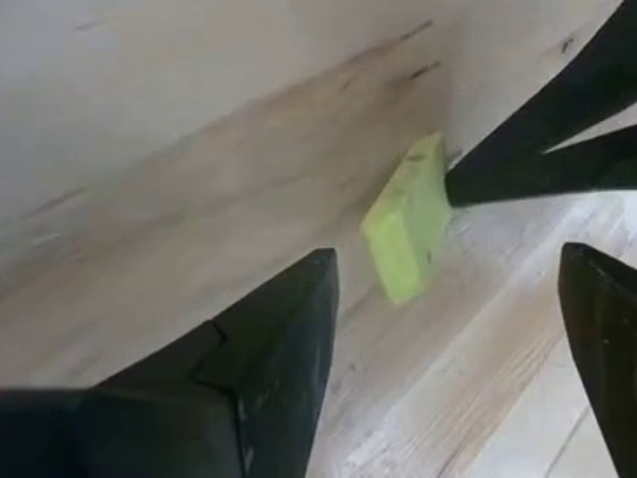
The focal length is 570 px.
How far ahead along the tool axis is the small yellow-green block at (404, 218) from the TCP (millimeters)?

19 millimeters

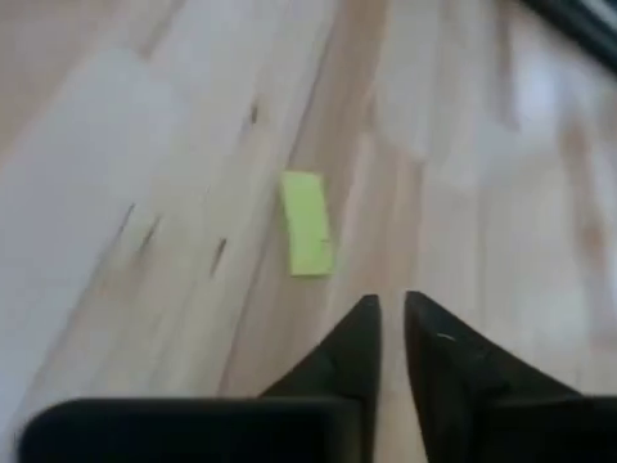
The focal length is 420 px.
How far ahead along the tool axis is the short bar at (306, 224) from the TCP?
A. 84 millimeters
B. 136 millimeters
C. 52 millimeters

A

